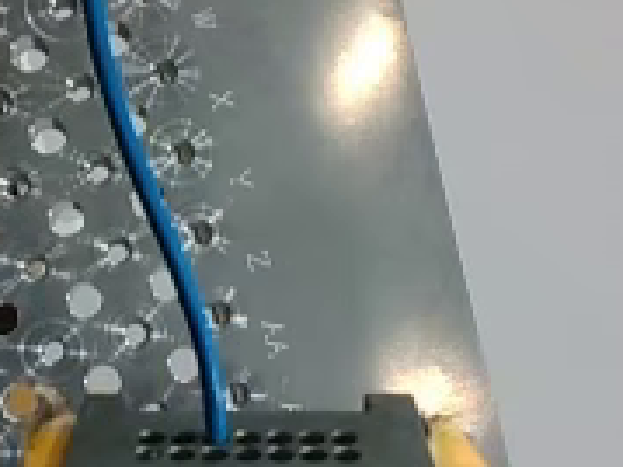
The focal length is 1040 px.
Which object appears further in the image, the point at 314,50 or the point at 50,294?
the point at 314,50

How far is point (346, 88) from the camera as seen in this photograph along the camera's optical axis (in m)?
0.263

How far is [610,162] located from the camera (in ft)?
0.934

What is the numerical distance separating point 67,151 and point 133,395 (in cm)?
6.0

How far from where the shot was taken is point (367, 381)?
9.97 inches

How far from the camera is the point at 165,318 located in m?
0.246

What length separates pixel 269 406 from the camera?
0.814 ft

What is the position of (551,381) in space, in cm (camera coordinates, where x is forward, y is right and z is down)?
(27.6, 6.2, 3.9)

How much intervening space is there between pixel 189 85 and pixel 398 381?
88 mm

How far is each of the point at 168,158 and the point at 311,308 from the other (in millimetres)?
50

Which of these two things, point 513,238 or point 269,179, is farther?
point 513,238

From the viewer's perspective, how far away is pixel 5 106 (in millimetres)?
249

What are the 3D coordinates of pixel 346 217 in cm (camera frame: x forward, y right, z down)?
(25.8, 0.8, -0.4)

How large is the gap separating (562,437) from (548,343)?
2.5 centimetres

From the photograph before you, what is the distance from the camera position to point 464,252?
10.79 inches

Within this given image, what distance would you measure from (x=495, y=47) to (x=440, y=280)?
0.065 m

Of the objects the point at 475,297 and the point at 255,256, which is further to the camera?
the point at 475,297

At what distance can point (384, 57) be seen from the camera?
0.266 m

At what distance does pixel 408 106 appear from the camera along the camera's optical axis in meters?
0.265

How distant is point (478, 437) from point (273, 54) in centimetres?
10.6

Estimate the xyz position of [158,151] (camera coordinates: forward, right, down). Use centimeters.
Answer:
(25.1, -3.7, -2.0)
